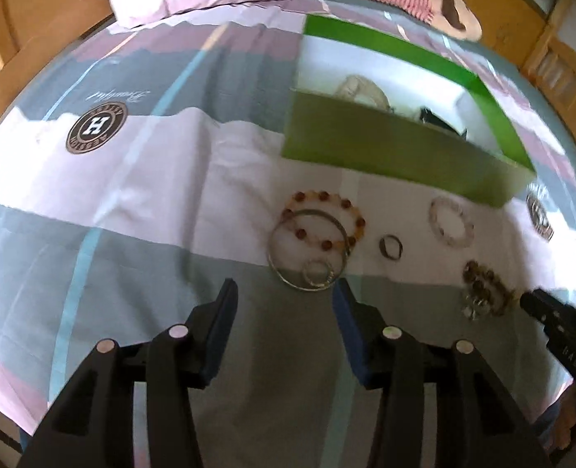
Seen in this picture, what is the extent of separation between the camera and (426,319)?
17.0 cm

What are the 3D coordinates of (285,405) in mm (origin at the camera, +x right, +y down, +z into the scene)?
(-1, 109, 134)

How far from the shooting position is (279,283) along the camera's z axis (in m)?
0.168

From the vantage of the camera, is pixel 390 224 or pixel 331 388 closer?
pixel 331 388

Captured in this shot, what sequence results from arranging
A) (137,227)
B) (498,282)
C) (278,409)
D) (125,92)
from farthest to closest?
(125,92)
(498,282)
(137,227)
(278,409)

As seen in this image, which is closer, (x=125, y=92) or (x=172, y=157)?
(x=172, y=157)

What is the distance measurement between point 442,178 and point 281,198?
6.04 inches

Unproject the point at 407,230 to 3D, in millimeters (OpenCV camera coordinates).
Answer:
(102, -2, 199)

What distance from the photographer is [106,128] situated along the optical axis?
0.665 feet

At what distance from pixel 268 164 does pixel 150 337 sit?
160 millimetres

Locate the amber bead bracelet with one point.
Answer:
(326, 219)

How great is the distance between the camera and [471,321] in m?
0.172

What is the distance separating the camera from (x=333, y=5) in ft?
1.522

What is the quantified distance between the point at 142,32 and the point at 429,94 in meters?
0.523

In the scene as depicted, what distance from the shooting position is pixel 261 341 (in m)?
0.150

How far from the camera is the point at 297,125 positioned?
0.176 metres

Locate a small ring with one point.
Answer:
[390,247]

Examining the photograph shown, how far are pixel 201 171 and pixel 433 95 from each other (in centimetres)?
35.3

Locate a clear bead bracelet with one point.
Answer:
(451, 221)

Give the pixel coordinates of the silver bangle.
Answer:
[309,248]

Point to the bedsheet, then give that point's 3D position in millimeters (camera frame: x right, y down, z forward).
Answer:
[118, 188], at (-143, -37, 178)

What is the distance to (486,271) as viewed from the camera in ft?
0.636

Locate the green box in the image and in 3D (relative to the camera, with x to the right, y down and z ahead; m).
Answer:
[388,150], at (0.082, -0.066, 0.187)
